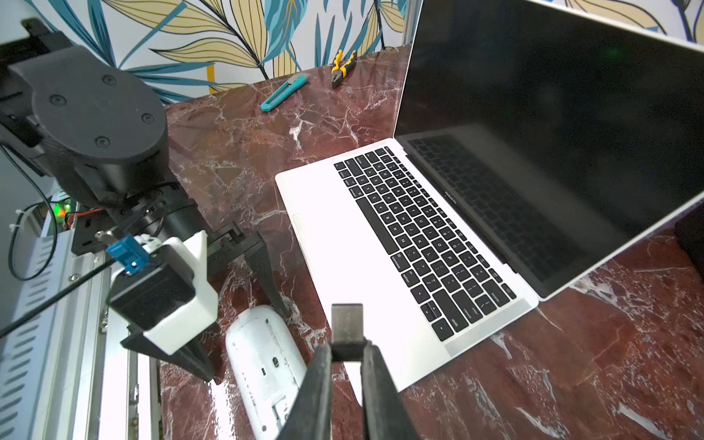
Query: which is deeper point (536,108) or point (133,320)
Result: point (536,108)
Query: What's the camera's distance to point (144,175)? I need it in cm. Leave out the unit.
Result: 17.3
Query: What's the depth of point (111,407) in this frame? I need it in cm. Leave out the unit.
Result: 21.9
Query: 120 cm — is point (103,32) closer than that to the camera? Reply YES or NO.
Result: YES.
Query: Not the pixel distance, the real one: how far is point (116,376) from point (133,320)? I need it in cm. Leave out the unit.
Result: 18.0
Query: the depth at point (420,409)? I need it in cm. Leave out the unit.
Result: 21.6
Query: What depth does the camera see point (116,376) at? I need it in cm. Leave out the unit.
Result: 23.3
